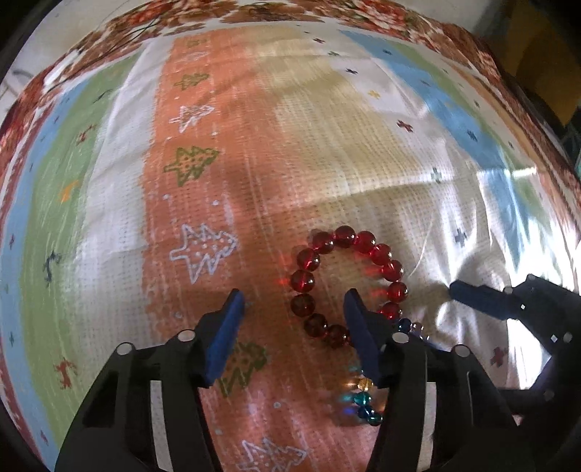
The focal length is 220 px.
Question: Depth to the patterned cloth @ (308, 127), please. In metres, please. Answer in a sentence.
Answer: Relative to the camera, the patterned cloth @ (308, 127) sits at a depth of 0.164 meters.

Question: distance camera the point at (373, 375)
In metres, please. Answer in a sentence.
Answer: The depth at the point at (373, 375) is 0.067 meters.

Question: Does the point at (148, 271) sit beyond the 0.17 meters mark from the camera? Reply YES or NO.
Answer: NO.

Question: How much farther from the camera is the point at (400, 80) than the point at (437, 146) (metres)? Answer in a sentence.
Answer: Measured from the camera, the point at (400, 80) sits behind the point at (437, 146) by 0.049 meters.

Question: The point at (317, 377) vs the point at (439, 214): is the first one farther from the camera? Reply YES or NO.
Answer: NO.

